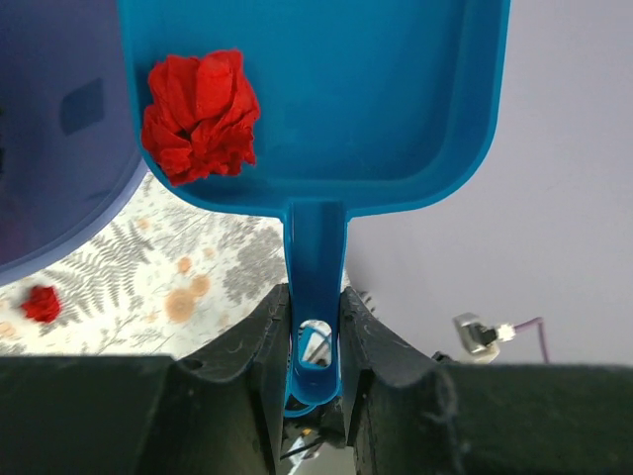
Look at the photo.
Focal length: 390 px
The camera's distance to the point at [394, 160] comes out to 14.1cm.
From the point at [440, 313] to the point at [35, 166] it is 74.6cm.
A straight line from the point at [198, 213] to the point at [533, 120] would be 51.6cm long.
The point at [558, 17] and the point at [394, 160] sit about 53.1cm from each other.
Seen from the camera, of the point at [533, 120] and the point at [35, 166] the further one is the point at [533, 120].
